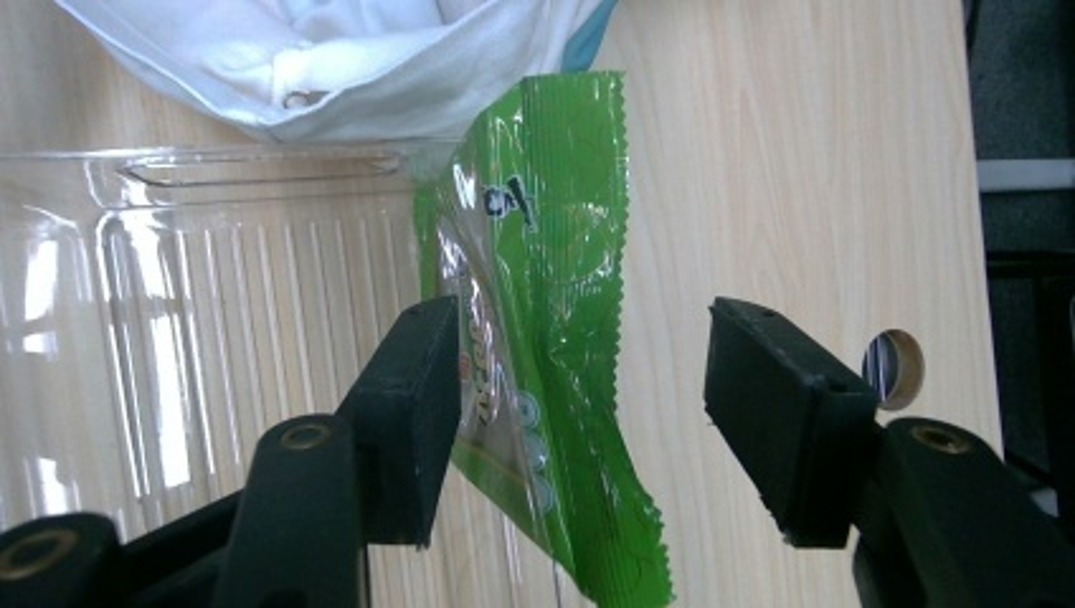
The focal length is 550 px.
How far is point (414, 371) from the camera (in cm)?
7.5
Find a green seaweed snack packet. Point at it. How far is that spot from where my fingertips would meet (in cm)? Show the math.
Where the fingertips would meet: pixel (580, 335), depth ≈ 11.2 cm
Green seaweed snack packet: pixel (521, 214), depth ≈ 12.1 cm
Ahead = object depth - fingertip depth = 12.1 - 11.2 = 0.9 cm
Right of the fingertips ≈ -1.2 cm
Down from the fingertips ≈ -2.6 cm
Straight-line distance = √(ahead² + right² + down²) = √(0.9² + (-1.2)² + (-2.6)²) = 3.0 cm
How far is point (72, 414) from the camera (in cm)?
21.5
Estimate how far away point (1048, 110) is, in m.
1.263
